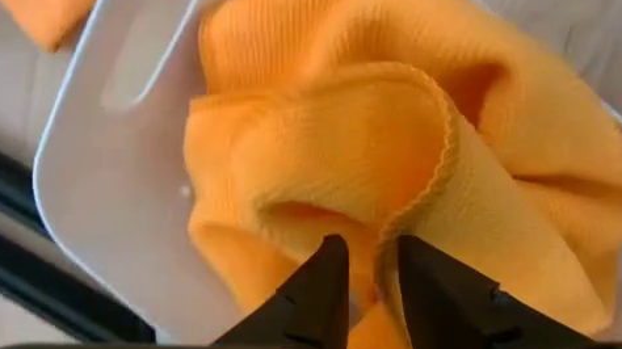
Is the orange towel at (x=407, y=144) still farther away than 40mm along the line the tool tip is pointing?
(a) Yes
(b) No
(b) No
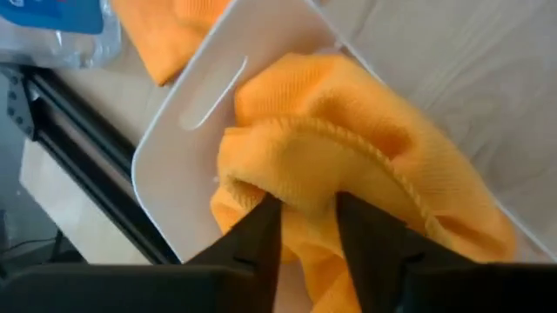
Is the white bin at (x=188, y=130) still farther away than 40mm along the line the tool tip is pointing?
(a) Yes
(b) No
(a) Yes
